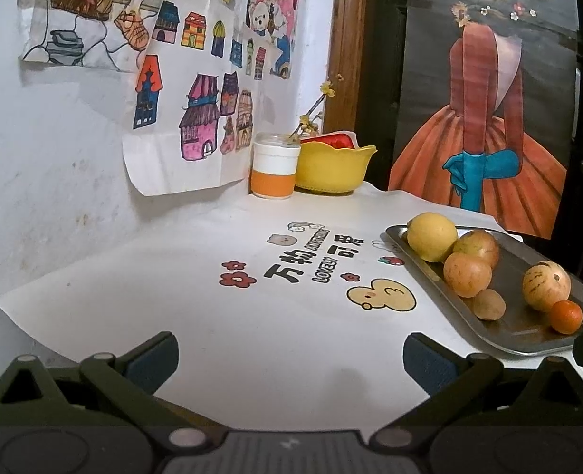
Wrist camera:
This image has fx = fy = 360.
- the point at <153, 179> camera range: 35.2 cm
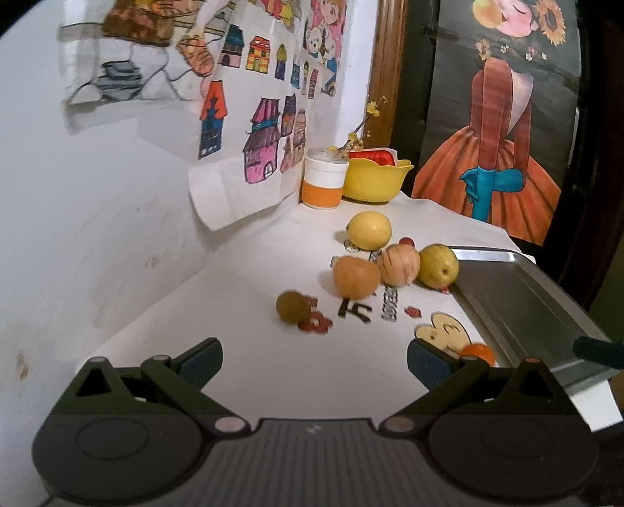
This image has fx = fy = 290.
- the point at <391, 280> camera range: 31.2 cm
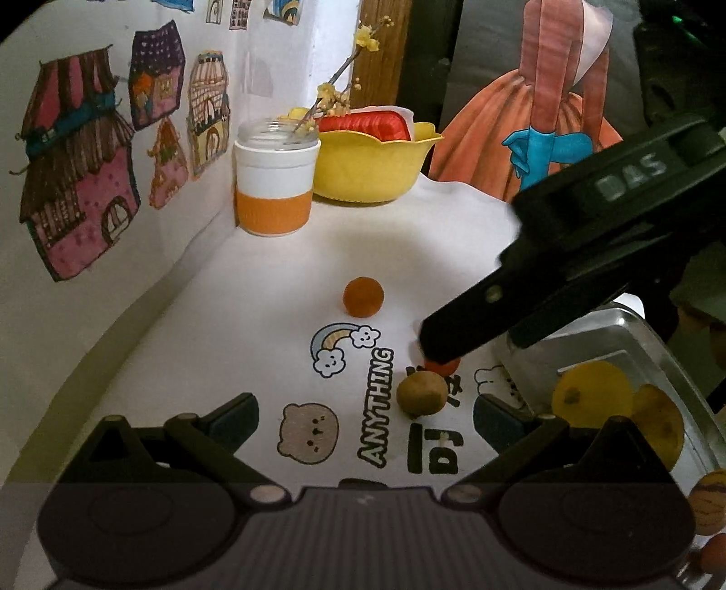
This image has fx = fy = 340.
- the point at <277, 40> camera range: 28.7 cm
